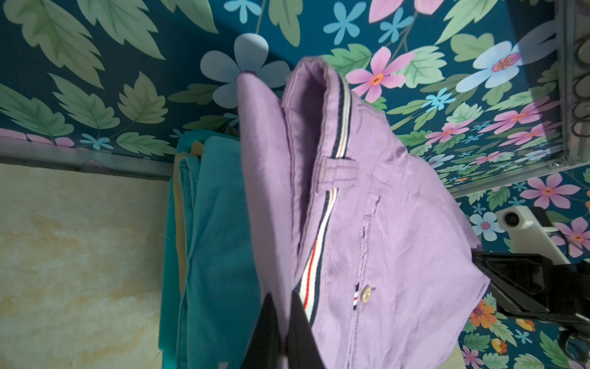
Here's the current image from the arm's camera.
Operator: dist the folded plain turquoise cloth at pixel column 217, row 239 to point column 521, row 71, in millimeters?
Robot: About 411 millimeters.
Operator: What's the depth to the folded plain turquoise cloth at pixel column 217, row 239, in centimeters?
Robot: About 17.9 centimeters.
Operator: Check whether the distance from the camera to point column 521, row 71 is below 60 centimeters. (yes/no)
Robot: Yes.
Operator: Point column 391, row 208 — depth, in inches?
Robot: About 8.3 inches.
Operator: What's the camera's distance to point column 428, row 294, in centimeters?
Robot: About 22.3 centimeters.
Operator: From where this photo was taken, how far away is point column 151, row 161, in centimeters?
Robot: About 31.1 centimeters.
